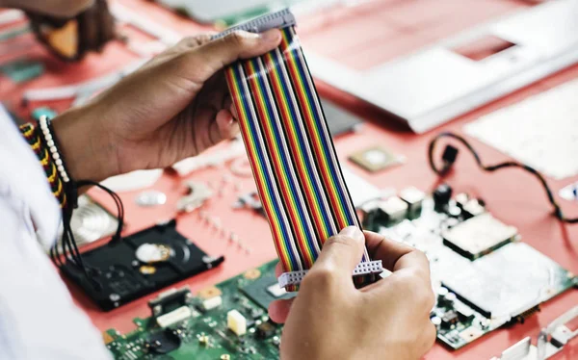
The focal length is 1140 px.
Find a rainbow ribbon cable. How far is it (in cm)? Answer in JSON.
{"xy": [291, 152], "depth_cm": 69.3}
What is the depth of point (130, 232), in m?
0.84
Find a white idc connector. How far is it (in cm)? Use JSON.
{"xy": [356, 272], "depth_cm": 65.3}
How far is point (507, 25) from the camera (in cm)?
108.5
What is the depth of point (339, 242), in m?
0.63
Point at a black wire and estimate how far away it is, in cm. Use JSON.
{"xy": [495, 168], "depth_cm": 87.7}
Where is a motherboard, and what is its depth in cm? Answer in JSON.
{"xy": [469, 262], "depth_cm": 77.4}
